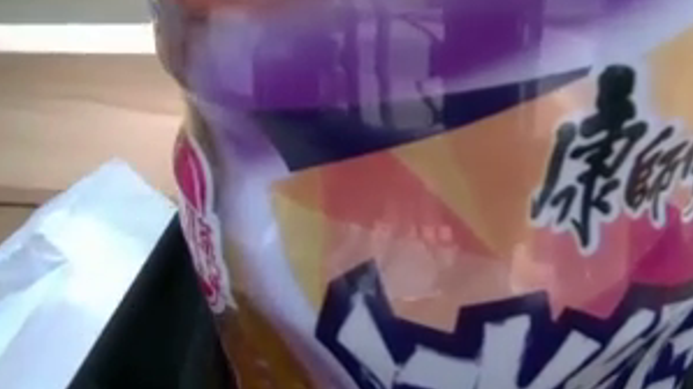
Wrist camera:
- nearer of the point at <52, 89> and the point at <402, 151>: point at <402, 151>
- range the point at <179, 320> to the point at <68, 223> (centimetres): 19.6
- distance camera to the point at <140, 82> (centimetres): 57.0
